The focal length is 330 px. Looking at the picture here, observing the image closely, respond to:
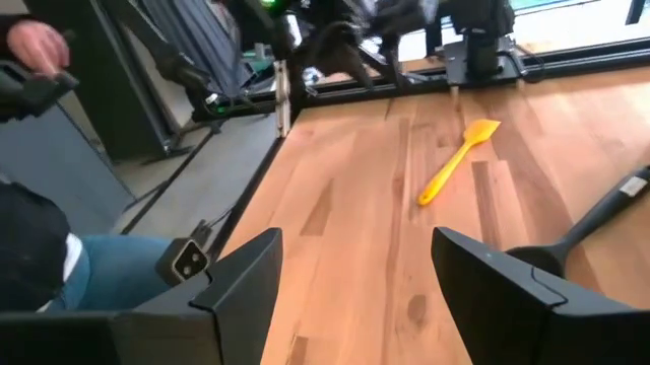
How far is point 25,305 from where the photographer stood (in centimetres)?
47.4

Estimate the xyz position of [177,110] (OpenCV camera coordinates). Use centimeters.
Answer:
(-133.5, -63.1, 284.0)

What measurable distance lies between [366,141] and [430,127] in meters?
0.11

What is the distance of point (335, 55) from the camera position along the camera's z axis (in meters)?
0.33

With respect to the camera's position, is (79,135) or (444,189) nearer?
(444,189)

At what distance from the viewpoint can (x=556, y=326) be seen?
5.6 centimetres

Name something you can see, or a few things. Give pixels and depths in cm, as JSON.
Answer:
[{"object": "yellow flat-bladed spatula", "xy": [459, 158], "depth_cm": 45.4}, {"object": "light wooden tabletop", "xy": [345, 212], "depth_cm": 43.1}, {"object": "black utensil", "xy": [588, 225], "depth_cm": 31.2}]

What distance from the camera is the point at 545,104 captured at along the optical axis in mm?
508

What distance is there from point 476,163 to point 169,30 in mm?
2763

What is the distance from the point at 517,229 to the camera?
1.138ft

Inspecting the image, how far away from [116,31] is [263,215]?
253.5 cm

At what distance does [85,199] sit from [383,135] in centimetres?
196.1

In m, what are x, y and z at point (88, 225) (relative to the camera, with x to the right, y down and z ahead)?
(-1.352, 0.240, 1.815)

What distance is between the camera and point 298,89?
67.7 centimetres

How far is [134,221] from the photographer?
197.8cm

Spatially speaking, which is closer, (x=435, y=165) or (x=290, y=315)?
(x=290, y=315)

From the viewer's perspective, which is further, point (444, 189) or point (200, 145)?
point (200, 145)

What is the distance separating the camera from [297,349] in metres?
0.30
